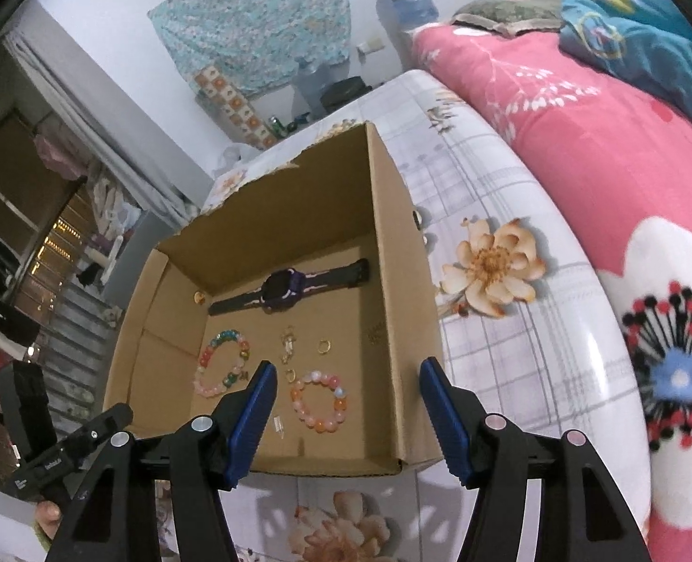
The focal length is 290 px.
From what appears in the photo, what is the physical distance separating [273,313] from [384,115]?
360 millimetres

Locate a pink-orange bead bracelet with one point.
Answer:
(319, 403)

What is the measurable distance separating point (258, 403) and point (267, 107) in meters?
2.15

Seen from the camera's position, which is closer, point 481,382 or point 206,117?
point 481,382

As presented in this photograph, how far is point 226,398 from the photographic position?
0.09 metres

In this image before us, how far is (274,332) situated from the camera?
28.1 cm

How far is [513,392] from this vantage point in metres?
0.15

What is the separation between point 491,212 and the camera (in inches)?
8.69

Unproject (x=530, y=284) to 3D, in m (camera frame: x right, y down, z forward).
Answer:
(0.127, 0.001, 0.172)

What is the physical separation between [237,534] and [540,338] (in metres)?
0.30

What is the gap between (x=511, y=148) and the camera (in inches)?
10.45

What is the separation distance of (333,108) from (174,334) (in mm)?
1576

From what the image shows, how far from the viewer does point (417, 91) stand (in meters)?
0.41

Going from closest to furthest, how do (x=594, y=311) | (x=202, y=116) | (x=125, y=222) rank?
(x=594, y=311) → (x=125, y=222) → (x=202, y=116)

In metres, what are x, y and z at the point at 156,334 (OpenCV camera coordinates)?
(-0.216, 0.058, 0.277)

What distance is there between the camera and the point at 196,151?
1546 mm

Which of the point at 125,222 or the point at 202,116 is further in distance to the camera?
the point at 202,116

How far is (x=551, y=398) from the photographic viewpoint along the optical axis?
130 mm
